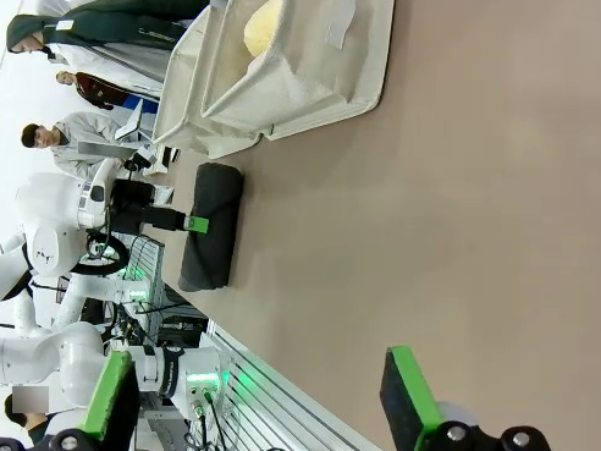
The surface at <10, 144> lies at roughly one hundred fifty-seven inches from the camera.
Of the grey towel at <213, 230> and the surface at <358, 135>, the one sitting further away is the grey towel at <213, 230>.
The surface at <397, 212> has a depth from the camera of sixteen inches.
